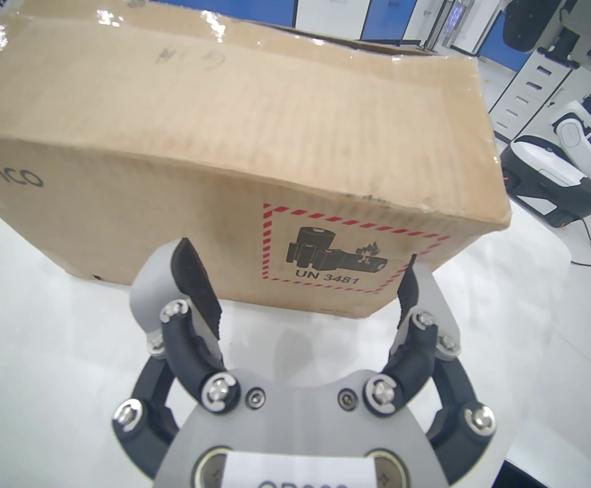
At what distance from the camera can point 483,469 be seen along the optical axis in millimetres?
169

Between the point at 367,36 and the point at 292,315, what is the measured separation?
176.11 inches

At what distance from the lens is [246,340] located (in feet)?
0.662

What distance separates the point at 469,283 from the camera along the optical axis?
0.282 m

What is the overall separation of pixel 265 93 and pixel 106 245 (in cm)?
15.1

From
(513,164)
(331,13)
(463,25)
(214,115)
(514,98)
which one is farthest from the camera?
(463,25)

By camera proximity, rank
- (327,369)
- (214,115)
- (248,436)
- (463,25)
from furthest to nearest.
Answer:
(463,25), (327,369), (214,115), (248,436)

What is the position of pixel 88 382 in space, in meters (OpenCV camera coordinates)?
(-0.170, 0.111, 0.163)

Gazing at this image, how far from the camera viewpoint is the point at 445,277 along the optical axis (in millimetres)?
283

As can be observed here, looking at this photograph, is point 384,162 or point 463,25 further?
point 463,25

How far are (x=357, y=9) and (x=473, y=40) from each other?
14.801 feet

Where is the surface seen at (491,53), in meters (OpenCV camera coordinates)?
(4.723, -4.747, 4.857)

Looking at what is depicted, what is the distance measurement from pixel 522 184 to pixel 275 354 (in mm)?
2126

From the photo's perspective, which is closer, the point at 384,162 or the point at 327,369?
the point at 384,162

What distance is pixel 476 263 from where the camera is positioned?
0.302m

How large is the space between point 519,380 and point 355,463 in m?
0.298

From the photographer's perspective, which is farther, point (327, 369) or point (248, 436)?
point (327, 369)

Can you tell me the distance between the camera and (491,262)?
30.7 cm

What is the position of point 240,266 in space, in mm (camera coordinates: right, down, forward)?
(-42, 16, 155)

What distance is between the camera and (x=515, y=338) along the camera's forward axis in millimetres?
243

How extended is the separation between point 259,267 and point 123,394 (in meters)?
0.151

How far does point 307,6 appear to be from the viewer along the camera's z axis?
2.239 m

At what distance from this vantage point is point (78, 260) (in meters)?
0.178
